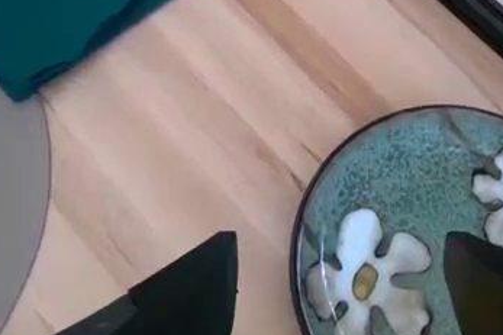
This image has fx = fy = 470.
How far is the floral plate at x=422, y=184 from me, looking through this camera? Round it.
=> about 0.31 meters
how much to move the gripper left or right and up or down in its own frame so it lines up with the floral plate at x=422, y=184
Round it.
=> right: 0.07 meters, then down: 0.06 meters
